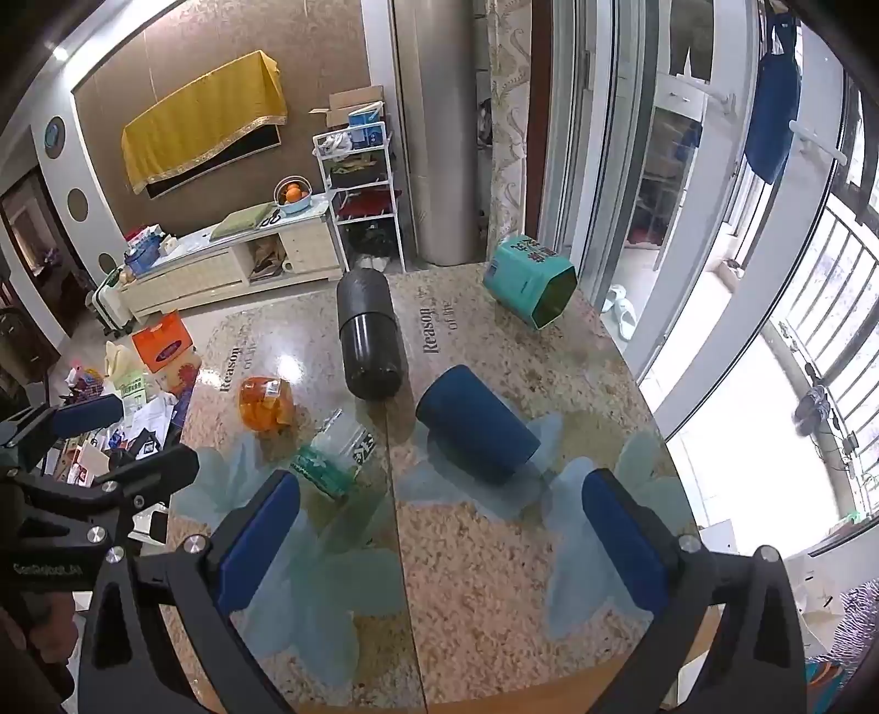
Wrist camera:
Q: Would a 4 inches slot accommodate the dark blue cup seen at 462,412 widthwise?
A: yes
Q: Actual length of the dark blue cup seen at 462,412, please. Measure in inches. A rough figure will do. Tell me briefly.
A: Roughly 4 inches.
